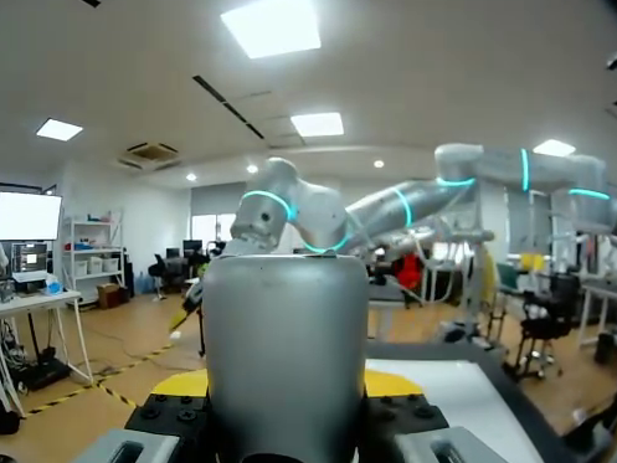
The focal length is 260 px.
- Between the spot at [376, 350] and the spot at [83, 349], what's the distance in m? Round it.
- Just about 1.9 meters.
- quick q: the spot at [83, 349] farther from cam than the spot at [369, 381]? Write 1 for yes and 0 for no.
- 1
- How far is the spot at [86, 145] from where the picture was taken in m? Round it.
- It's roughly 2.7 meters from the lens.
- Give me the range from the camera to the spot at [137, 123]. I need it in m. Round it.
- Roughly 2.6 meters.
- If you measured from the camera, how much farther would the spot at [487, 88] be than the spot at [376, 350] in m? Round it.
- Approximately 1.2 meters.
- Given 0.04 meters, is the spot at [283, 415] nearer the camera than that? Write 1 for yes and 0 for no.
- 0
